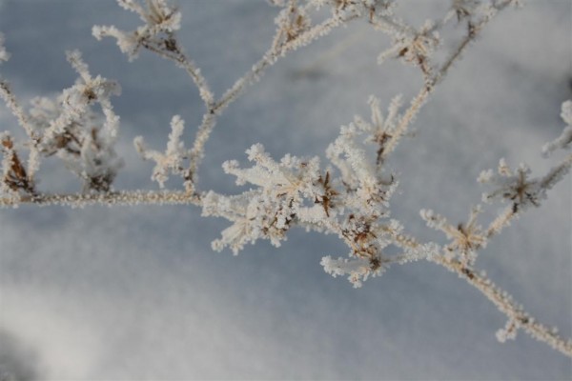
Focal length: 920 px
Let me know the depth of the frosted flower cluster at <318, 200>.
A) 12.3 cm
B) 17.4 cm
B
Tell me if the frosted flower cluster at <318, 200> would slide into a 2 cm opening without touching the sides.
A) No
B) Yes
A
